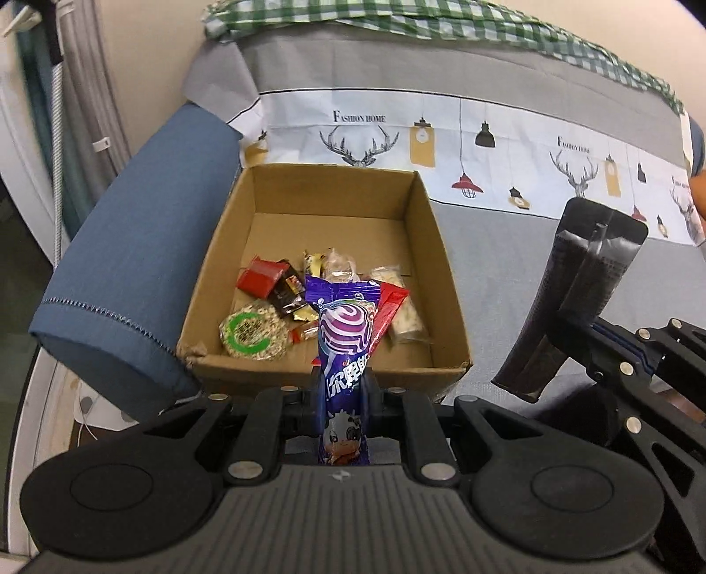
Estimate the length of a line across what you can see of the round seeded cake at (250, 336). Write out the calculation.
Actual span ≈ 8.1 cm
Opposite edges: (224, 349), (285, 321)
Span in pixels = √((285 − 224)² + (349 − 321)²) = 67 px
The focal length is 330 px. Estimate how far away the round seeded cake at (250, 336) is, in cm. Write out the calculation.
Depth = focal length × actual span / span in pixels = 330 × 8.1 / 67 = 39.9 cm
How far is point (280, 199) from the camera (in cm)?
53.2
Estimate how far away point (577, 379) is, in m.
0.405
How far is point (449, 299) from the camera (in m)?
0.355
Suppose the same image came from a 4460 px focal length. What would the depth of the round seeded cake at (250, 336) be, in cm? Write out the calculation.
Depth = focal length × actual span / span in pixels = 4460 × 8.1 / 67 = 539.2 cm
